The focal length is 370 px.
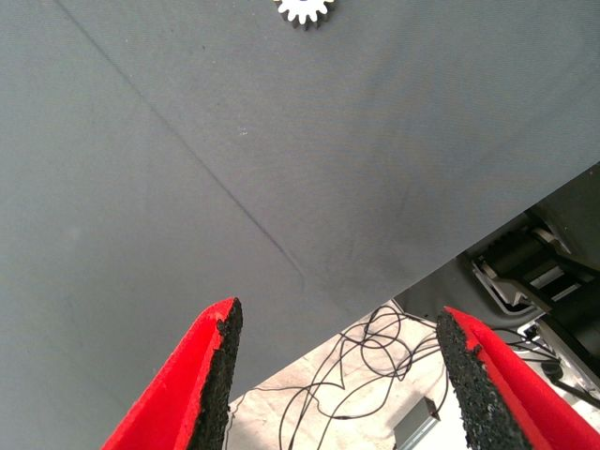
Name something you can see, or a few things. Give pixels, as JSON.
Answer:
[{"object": "single gear", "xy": [303, 9]}]

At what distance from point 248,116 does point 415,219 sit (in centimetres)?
15.8

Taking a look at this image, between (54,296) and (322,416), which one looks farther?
(322,416)

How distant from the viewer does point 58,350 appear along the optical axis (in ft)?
1.211

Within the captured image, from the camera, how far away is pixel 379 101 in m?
0.274

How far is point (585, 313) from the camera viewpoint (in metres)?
0.489

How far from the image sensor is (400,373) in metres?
1.363

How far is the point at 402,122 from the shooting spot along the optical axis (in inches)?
10.92

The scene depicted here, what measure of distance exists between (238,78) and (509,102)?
0.203 metres

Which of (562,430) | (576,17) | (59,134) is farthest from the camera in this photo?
(59,134)

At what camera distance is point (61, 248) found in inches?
13.06

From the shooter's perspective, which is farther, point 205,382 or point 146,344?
point 146,344

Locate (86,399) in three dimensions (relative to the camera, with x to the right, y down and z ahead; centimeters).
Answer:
(-23.6, 18.4, 38.8)

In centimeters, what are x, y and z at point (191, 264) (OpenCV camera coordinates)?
(-10.3, 3.3, 32.7)

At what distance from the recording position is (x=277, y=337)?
346 millimetres

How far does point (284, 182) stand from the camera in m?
0.299

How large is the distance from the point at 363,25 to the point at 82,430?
1.624 ft

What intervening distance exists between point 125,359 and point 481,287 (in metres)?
0.856
